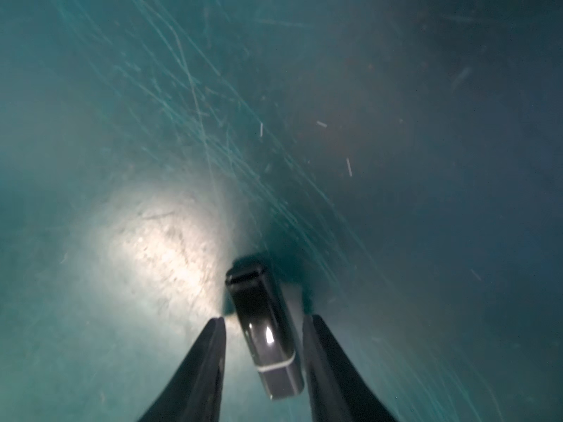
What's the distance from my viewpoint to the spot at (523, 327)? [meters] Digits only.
0.111
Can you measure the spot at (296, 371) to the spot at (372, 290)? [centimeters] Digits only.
4.4
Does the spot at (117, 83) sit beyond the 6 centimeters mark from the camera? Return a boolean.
true
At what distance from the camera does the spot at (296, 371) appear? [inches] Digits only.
4.0
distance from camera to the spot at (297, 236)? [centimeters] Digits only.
9.6
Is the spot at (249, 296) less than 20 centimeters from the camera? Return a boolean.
true
